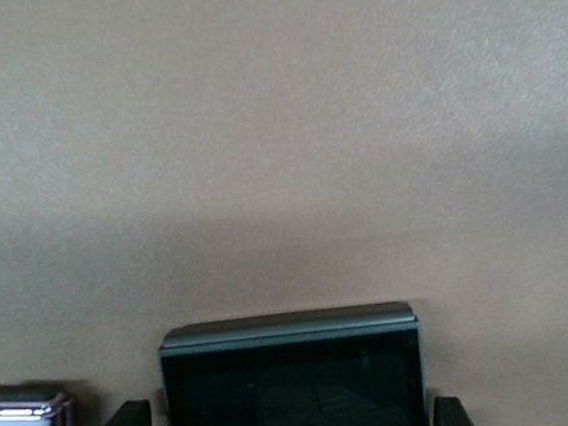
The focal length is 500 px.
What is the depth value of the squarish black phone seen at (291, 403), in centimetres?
13.7

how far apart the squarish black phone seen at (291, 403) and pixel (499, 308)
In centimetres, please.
6.7

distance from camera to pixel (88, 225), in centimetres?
15.0

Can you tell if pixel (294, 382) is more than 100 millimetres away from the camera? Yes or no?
yes

